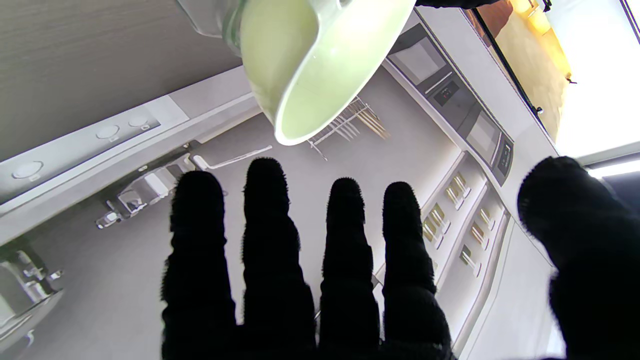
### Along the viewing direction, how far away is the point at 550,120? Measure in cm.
246.8

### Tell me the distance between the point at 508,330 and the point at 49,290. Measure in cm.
86.6

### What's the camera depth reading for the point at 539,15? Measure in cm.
269.3

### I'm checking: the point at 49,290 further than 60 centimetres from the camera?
no

